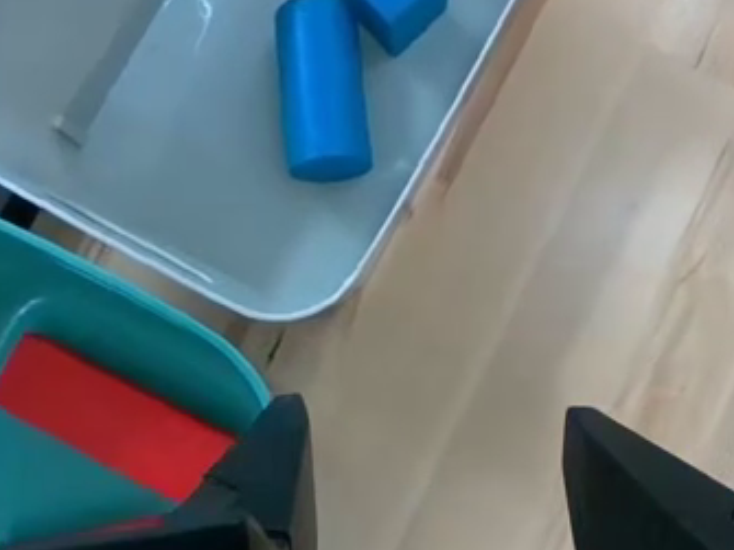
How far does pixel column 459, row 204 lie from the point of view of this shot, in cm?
27.7 centimeters, roughly.
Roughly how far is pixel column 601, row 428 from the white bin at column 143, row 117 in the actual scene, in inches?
Straight line: 9.6 inches.
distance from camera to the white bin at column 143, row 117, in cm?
It's about 28.7 centimeters away.
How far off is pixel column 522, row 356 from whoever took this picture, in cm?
Approximately 26.7 centimeters.
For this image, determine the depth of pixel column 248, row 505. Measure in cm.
6.7 centimeters.
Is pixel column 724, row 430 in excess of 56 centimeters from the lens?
No
